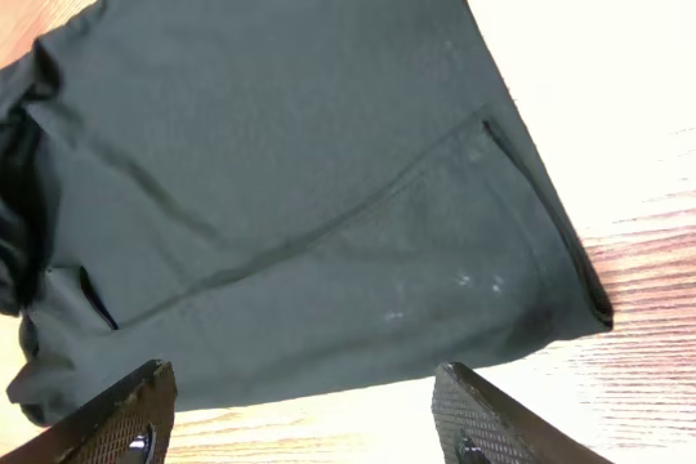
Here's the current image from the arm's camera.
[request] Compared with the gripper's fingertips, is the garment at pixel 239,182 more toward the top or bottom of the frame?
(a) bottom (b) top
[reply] (b) top
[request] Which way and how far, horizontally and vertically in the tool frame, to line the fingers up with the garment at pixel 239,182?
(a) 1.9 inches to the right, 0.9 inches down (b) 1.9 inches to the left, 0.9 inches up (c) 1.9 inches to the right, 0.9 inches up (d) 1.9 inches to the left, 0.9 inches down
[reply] (d) 1.9 inches to the left, 0.9 inches down
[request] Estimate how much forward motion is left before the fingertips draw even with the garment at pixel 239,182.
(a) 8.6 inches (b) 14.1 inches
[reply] (a) 8.6 inches
